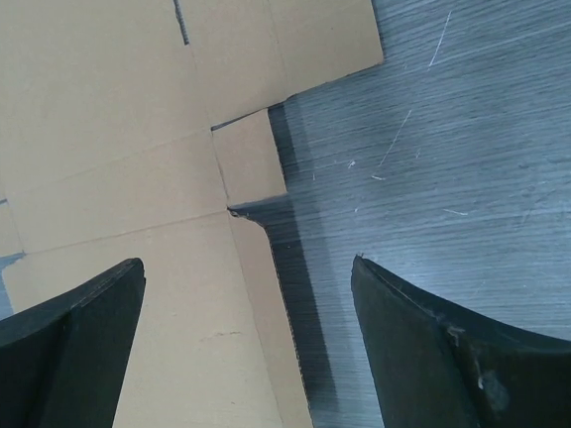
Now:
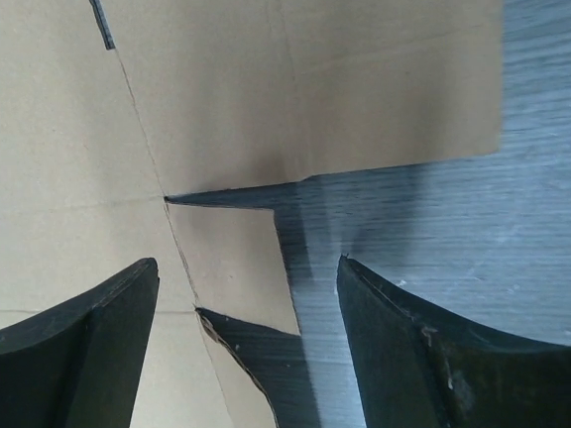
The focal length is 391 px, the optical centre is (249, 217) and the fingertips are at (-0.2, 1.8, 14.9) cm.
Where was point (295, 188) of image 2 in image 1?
[284, 109]
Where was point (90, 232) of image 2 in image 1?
[165, 162]
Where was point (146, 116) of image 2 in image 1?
[202, 77]
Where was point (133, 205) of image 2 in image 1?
[192, 137]
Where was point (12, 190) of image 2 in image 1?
[121, 141]
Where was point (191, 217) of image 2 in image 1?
[226, 138]
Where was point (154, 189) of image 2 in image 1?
[205, 124]
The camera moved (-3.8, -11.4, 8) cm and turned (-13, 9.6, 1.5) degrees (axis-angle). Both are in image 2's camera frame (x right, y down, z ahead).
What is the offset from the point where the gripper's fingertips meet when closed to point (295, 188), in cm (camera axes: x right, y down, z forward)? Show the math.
Same point in image 1: (284, 109)
Lens distortion: small
Corrected for the turn = (284, 109) rotated by (13, -9.6, -1.5) degrees = (214, 5)
Shift in y = 5 - 188 = -183 px
Pixels from centre = 5 - 217 = -212 px
Depth = (focal length * move down - pixels from centre * move ahead) / shift = (391 * (-11.4) - (-212) * 8) / (-183) = (-4457.4 - (-1696)) / (-183) = -2761.4 / (-183) = 15.1 cm
Right of the camera = (x - centre x) * depth / focal length = (295 - 249) * 15.1 / 391 = 1.8 cm
Down from the camera = (y - centre y) * depth / focal length = (188 - 217) * 15.1 / 391 = -1.1 cm
From the fingertips = (right, down, depth) - fingertips = (1.8, -1.1, 15.1) - (-0.2, 1.8, 14.9) = (2.0, -2.9, 0.2) cm
If I closed now, would that point be between the fingertips? no
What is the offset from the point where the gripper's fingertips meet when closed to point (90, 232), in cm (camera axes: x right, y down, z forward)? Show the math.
Same point in image 1: (165, 162)
Lens distortion: small
Corrected for the turn = (165, 162) rotated by (13, -9.6, -1.5) degrees = (82, 64)
Shift in y = 64 - 232 = -168 px
Pixels from centre = 64 - 217 = -153 px
Depth = (focal length * move down - pixels from centre * move ahead) / shift = (391 * (-11.4) - (-153) * 8) / (-168) = (-4457.4 - (-1224)) / (-168) = -3233.4 / (-168) = 19.2 cm
Right of the camera = (x - centre x) * depth / focal length = (90 - 249) * 19.2 / 391 = -7.8 cm
Down from the camera = (y - centre y) * depth / focal length = (232 - 217) * 19.2 / 391 = 0.7 cm
From the fingertips = (right, down, depth) - fingertips = (-7.8, 0.7, 19.2) - (-0.2, 1.8, 14.9) = (-7.6, -1.1, 4.3) cm
If I closed now, would that point be between the fingertips? no
